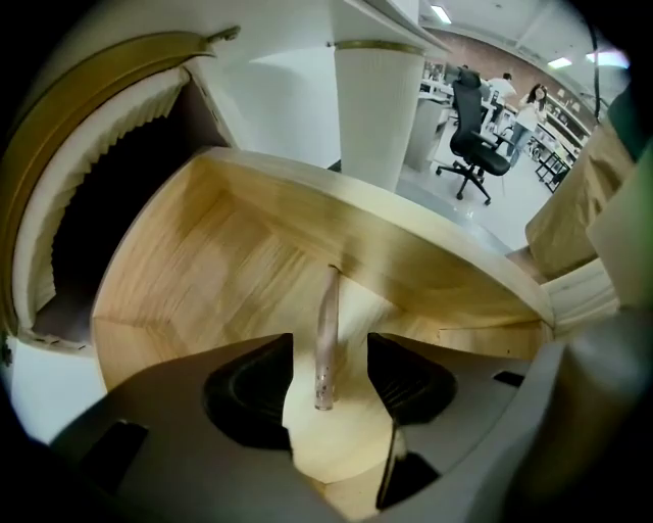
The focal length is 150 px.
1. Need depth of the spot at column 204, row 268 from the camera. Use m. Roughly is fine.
Maybe 0.16 meters.
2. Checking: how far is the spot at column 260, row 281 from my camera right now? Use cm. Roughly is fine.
15 centimeters, roughly.
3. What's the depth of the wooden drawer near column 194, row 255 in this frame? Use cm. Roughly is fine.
It's roughly 15 centimeters from the lens.
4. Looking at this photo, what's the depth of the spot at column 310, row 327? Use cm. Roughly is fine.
About 13 centimeters from the camera.
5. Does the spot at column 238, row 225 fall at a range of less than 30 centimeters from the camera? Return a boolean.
true
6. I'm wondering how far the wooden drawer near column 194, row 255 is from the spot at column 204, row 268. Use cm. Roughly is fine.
Best guess: 2 centimeters.
